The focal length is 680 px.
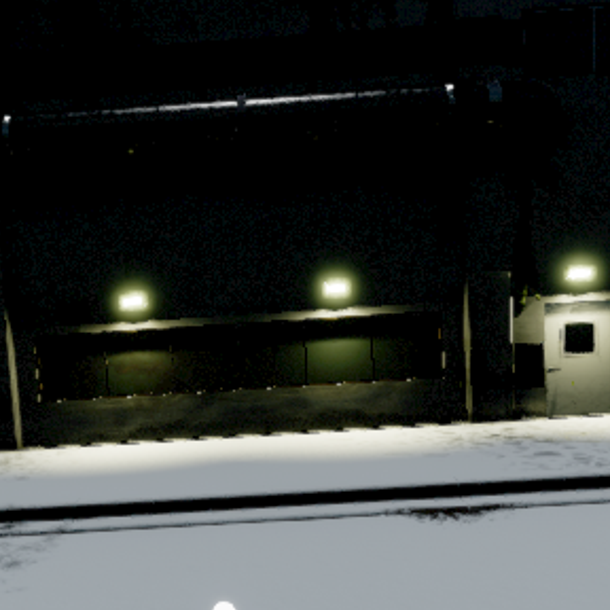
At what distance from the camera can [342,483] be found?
28.7 feet

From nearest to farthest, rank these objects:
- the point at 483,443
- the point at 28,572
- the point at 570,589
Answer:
the point at 570,589 < the point at 28,572 < the point at 483,443

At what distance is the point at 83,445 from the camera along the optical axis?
14441 millimetres

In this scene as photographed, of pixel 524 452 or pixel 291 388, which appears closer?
pixel 524 452

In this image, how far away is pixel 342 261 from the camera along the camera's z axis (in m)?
15.2

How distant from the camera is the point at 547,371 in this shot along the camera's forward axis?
609 inches

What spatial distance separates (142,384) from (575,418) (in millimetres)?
9228

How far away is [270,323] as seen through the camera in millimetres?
15143

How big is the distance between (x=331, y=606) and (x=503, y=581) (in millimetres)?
1603

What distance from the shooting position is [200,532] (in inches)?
305

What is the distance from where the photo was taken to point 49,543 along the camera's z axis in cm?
754

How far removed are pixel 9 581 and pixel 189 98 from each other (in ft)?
37.6

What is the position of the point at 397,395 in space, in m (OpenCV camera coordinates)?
(2.00, 2.11, 15.15)

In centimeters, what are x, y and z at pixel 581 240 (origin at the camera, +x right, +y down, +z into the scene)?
(594, -125, 1560)

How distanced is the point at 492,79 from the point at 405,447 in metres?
7.71

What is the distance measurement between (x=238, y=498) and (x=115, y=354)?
24.3 ft

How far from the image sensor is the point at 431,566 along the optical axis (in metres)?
6.30

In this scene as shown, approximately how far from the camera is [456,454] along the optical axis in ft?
35.2

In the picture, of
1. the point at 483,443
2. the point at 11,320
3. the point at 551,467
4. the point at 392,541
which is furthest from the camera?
the point at 11,320

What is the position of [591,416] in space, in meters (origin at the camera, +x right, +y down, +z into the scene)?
(6.22, 2.56, 15.18)

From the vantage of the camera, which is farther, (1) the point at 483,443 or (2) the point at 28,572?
(1) the point at 483,443

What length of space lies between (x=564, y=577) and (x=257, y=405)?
31.7 ft
